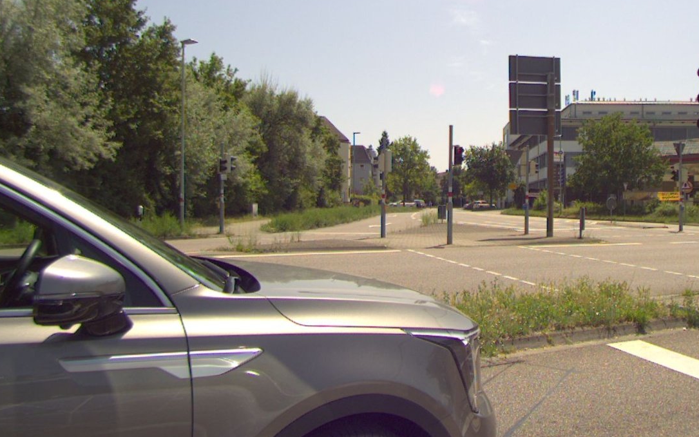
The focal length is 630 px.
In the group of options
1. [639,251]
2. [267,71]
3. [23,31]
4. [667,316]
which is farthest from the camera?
[267,71]

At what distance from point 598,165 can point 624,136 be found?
3460mm

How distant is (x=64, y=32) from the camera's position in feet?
79.4

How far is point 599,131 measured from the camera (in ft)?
186

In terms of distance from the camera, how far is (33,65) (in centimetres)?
2248

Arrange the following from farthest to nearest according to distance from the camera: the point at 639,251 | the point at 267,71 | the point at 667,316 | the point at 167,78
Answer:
the point at 267,71, the point at 167,78, the point at 639,251, the point at 667,316

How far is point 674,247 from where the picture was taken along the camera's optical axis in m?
17.3

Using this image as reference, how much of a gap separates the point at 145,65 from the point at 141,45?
96 centimetres

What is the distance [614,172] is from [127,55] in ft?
136

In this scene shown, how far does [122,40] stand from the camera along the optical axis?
88.0 ft

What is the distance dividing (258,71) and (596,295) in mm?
40608

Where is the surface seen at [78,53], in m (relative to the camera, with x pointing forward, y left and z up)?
(25.68, 10.46, 6.23)

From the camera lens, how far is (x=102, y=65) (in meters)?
27.7

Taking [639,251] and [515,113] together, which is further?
[515,113]

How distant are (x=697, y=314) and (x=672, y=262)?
21.7 feet

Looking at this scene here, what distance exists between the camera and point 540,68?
23.9 meters

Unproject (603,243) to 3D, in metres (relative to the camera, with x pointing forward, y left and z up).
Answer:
(18.40, -7.65, -0.72)

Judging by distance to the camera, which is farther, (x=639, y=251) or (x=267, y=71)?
(x=267, y=71)

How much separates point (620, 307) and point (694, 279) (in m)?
4.37

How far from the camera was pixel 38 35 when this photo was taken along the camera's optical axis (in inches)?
882

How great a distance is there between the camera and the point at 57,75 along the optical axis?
23.8 meters

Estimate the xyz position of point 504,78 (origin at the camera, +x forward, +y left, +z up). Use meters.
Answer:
(23.79, -6.01, 5.18)

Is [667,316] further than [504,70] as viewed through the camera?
No
